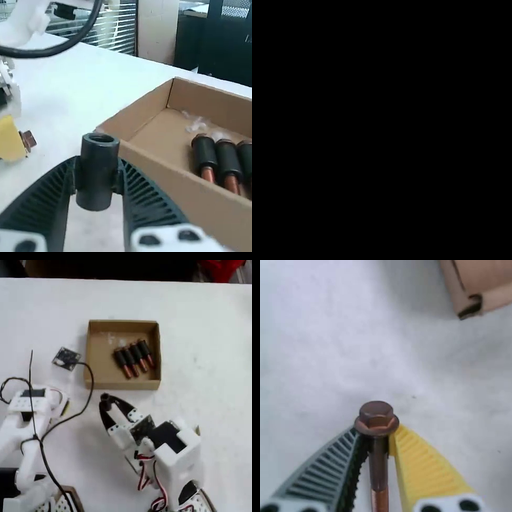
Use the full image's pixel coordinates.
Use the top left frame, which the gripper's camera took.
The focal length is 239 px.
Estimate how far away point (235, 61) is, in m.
0.679
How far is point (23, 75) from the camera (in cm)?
40.8
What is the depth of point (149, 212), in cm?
8.8
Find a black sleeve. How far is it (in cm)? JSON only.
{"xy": [96, 186], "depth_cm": 11.9}
